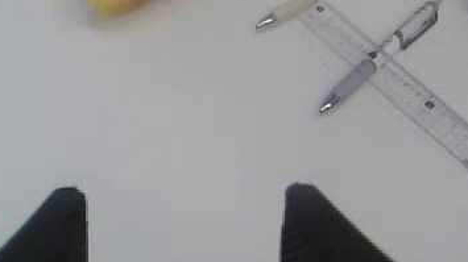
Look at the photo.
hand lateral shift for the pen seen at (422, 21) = 18 centimeters to the right
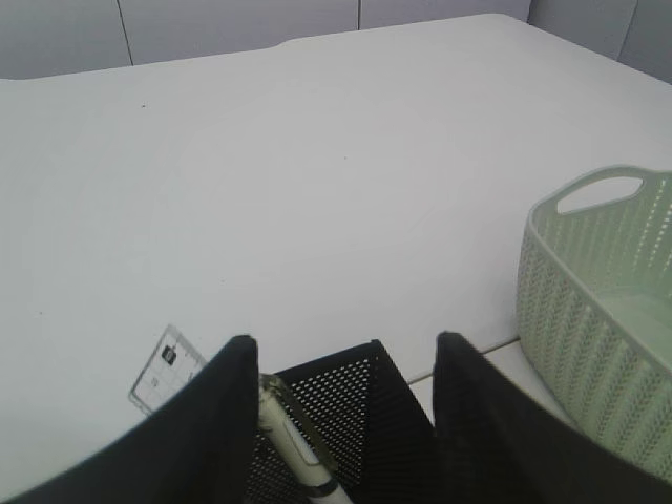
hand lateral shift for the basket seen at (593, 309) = 11 centimeters to the right
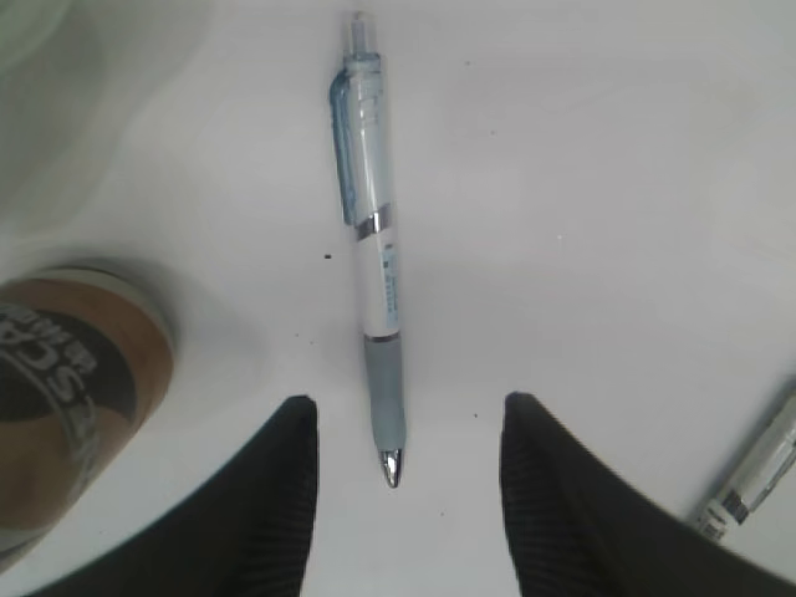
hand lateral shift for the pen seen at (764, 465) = 12 centimeters to the right
